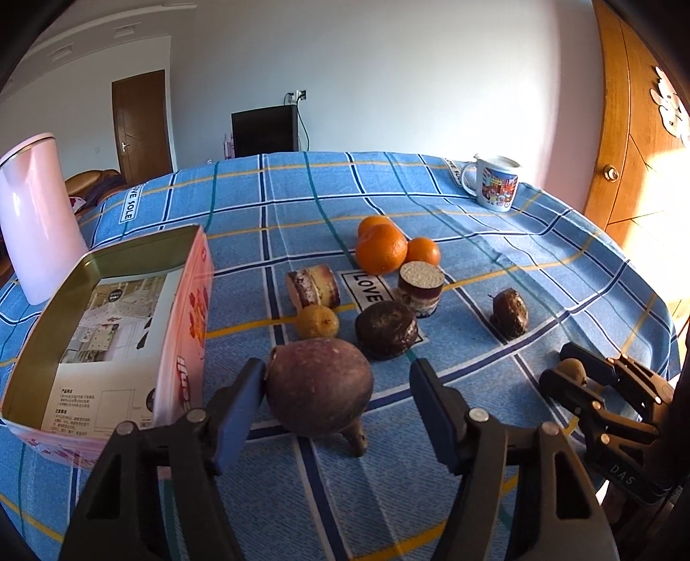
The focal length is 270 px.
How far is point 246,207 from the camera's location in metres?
0.347

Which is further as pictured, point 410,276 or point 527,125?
point 527,125

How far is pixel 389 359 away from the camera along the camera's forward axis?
6.21 inches

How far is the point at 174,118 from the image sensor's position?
272.2 centimetres

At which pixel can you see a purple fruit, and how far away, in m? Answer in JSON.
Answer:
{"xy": [319, 388], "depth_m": 0.098}

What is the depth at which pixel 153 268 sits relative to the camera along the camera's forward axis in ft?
0.726

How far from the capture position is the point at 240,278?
22.2cm

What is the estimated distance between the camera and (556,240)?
12.83 inches

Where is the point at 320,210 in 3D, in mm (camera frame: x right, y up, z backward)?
(-23, 114, -344)

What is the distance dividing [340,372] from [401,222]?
0.875 feet

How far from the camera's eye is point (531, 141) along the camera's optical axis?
746mm

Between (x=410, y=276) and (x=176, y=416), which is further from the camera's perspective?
(x=410, y=276)

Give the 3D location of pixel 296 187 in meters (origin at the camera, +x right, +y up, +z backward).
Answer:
(-0.063, 0.165, -0.379)

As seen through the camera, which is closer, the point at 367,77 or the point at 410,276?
the point at 410,276

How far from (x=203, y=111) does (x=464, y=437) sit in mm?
3393

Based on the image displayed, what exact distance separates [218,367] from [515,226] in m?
0.462

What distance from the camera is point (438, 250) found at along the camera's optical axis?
225 millimetres

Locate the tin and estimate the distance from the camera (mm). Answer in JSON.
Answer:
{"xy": [186, 302], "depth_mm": 141}

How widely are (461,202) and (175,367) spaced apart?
0.485 metres
